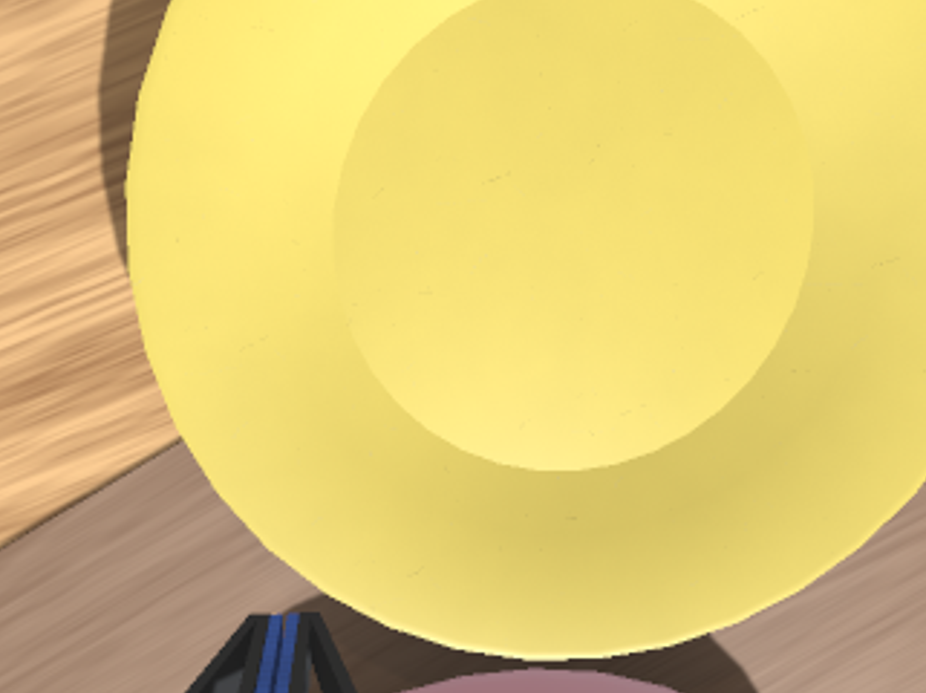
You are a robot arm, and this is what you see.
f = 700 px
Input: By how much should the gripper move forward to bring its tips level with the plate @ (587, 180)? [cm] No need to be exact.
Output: 11 centimetres more.
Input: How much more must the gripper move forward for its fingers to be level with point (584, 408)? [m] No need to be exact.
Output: Roughly 0.11 metres ahead of the tips.
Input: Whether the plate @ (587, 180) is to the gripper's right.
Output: yes
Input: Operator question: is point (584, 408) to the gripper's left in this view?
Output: no
